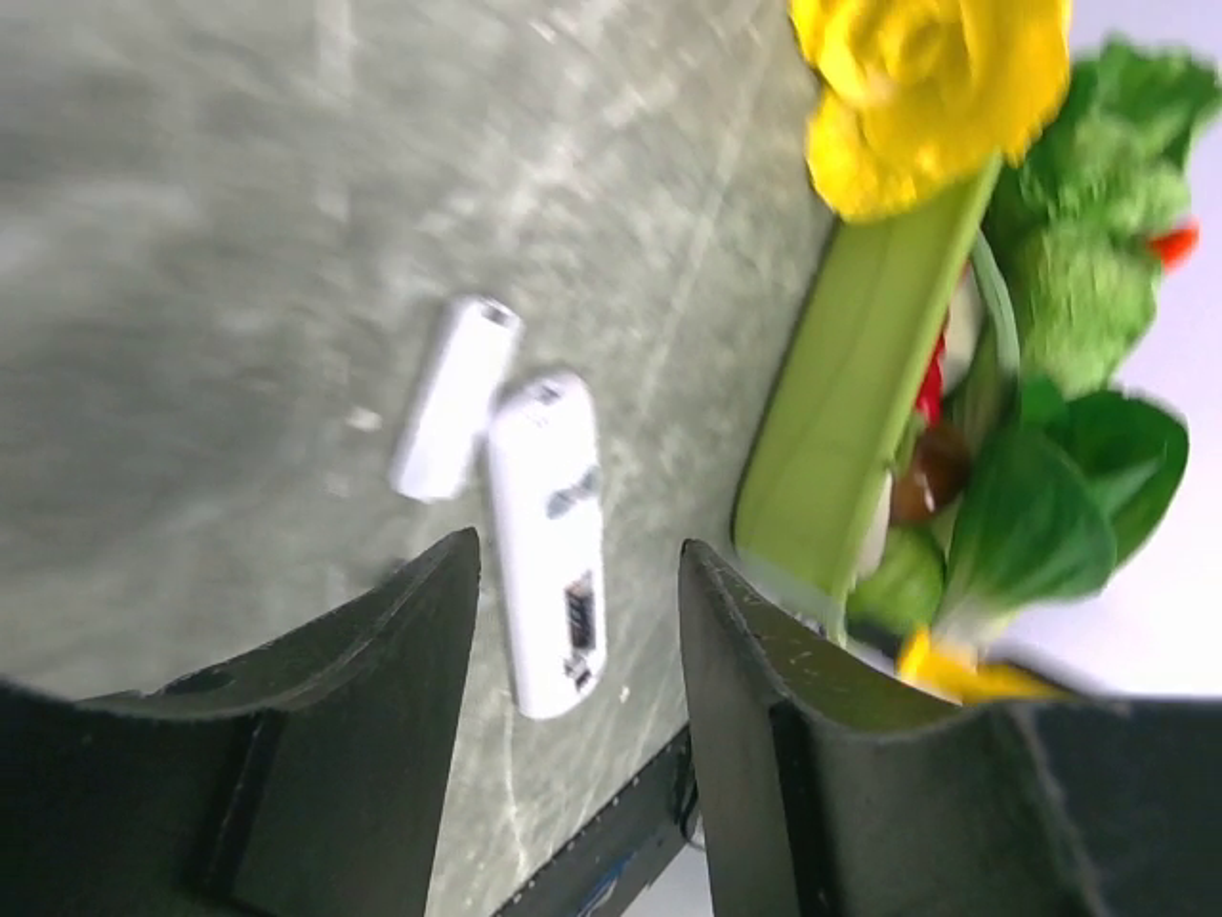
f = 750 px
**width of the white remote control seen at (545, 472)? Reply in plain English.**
I'd say 3.9cm.

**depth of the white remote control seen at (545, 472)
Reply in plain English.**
25.0cm, roughly.

